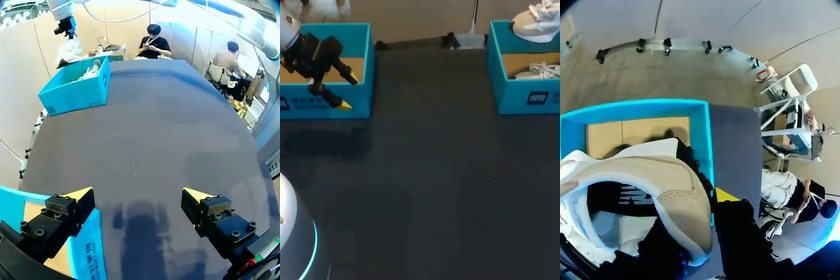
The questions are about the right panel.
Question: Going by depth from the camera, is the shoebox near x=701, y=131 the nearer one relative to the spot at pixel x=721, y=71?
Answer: Yes

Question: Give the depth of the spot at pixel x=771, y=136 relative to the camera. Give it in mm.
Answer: 1169 millimeters

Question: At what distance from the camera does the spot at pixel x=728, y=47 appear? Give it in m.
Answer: 1.295 meters

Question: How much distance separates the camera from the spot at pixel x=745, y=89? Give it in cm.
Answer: 146.1 centimeters

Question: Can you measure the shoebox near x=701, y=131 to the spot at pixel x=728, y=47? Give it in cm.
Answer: 165.5 centimeters

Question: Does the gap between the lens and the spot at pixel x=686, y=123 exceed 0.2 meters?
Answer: Yes

